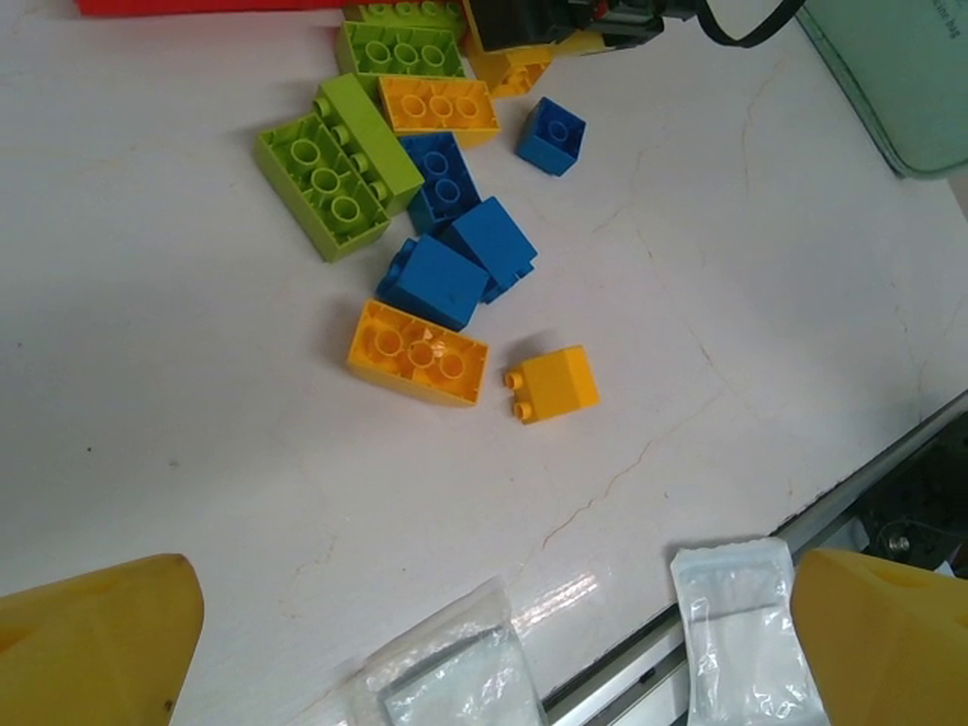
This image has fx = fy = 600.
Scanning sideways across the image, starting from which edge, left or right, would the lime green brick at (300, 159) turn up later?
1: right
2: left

1

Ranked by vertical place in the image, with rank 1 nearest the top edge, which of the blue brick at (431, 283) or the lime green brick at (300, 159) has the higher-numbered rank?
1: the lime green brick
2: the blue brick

2

